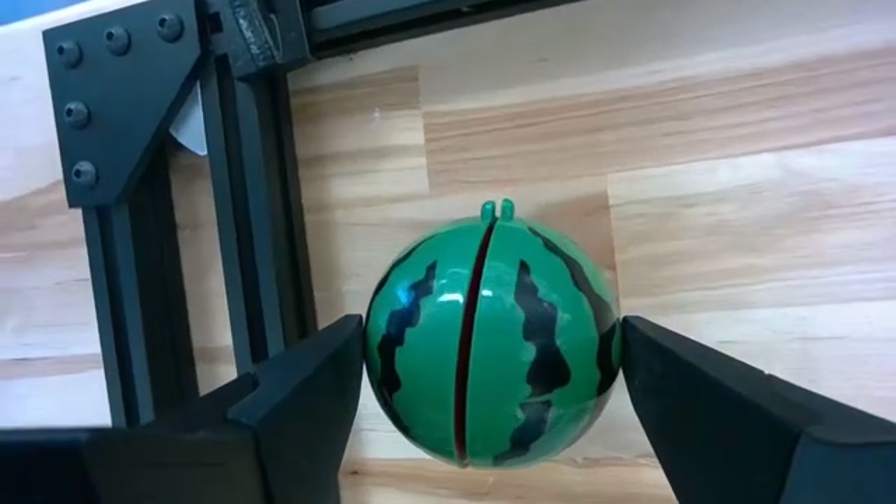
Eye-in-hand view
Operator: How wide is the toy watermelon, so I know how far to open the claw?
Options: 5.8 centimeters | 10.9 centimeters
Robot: 5.8 centimeters
